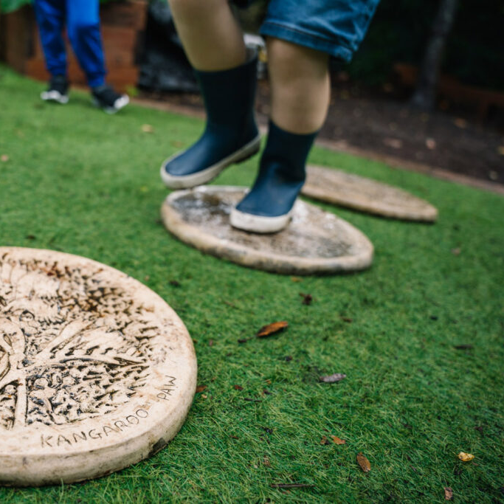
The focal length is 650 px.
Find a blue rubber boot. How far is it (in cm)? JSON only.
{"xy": [219, 128], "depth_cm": 101.6}
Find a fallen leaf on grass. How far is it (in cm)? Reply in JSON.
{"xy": [290, 485], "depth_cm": 58.7}
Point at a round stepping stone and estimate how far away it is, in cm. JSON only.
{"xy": [1, 366], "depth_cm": 61.3}
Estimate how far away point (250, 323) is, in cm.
79.7
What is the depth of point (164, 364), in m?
0.637
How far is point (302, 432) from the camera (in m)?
0.642
